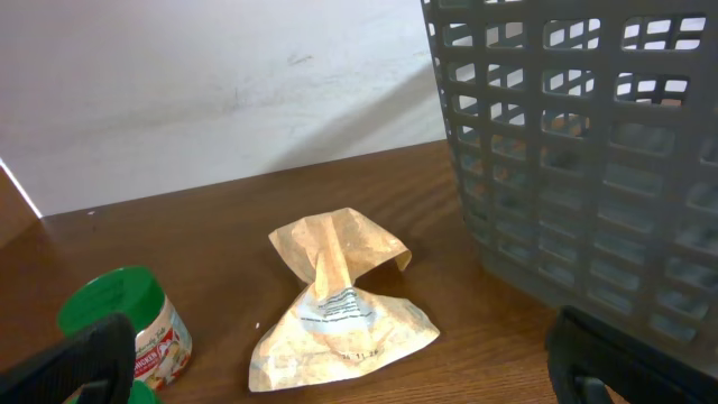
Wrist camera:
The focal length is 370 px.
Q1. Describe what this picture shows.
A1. A crumpled tan paper bag lies on a brown wooden surface between a green-lidded jar and a large grey basket with holes, with dark gripper fingers at the lower corners.

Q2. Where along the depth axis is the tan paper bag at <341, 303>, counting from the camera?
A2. around 26.6 centimetres

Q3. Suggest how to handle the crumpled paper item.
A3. Pinch gently at its narrow middle

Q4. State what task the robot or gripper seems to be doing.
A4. Tidying items into a basket

